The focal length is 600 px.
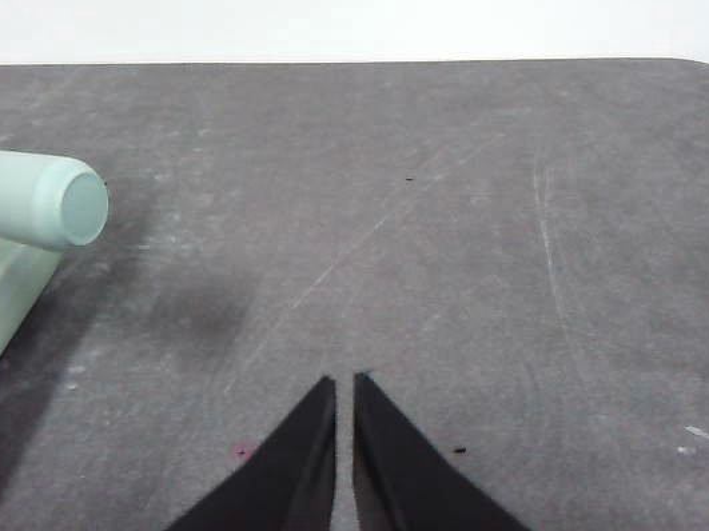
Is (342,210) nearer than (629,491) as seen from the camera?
No

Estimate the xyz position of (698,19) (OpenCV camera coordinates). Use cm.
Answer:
(36.9, -26.4, 64.9)

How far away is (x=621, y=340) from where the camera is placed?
0.304 metres

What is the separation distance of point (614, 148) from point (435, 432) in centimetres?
33.4

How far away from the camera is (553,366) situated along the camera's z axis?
0.290 m

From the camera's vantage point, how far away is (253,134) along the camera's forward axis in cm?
51.1

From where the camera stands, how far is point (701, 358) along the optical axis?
0.967 feet

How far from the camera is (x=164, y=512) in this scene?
0.743ft

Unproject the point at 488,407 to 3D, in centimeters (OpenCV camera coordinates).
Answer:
(5.9, 6.3, 26.9)

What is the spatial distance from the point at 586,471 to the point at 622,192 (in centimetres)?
24.9

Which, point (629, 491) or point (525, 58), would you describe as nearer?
point (629, 491)

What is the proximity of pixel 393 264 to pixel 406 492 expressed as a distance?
281mm

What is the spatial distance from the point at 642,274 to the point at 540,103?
0.905 ft

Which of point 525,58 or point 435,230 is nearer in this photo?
point 435,230

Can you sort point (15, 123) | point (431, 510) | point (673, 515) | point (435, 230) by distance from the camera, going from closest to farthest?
point (431, 510) < point (673, 515) < point (435, 230) < point (15, 123)

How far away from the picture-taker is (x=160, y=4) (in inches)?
25.01

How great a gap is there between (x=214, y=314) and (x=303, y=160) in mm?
189

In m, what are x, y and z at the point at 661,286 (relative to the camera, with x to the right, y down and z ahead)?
(0.171, 0.011, 0.341)

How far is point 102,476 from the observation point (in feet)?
0.781

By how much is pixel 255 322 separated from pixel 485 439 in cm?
12.9

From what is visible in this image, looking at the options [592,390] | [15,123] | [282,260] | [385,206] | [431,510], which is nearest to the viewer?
[431,510]

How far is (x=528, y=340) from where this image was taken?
0.304 meters

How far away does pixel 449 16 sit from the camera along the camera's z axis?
25.44 inches
